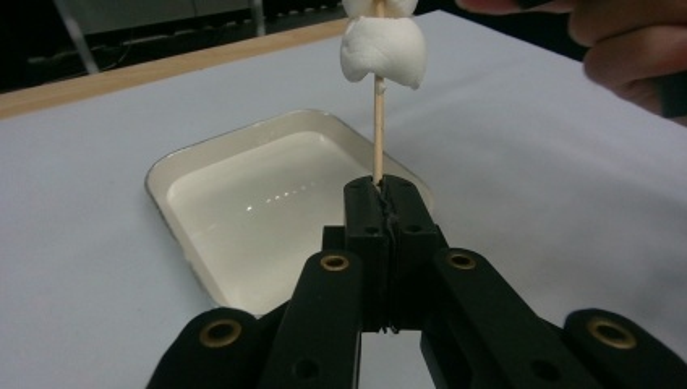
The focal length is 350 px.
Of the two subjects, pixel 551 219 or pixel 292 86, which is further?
pixel 292 86

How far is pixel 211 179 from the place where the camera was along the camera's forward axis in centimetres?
25.6

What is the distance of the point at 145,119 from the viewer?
0.31 meters

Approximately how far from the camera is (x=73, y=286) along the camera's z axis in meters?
0.19

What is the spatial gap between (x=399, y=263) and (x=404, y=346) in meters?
0.12

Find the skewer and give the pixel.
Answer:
(378, 128)

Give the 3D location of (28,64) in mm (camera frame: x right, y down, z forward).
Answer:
(-1288, -535, 1427)

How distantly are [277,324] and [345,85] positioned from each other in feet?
1.11

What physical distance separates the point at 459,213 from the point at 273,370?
21.9 cm

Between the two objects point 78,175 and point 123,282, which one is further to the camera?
point 78,175

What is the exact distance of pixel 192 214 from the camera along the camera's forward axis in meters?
0.23

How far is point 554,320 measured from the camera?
193mm

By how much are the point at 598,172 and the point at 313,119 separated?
24.2 cm

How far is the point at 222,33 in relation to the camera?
192.5cm

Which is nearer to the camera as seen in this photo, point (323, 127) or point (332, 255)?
point (332, 255)

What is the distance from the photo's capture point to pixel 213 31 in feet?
6.25

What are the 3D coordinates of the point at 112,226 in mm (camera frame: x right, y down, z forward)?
(-148, 20, 224)

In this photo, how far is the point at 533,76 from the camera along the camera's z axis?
41.0 centimetres
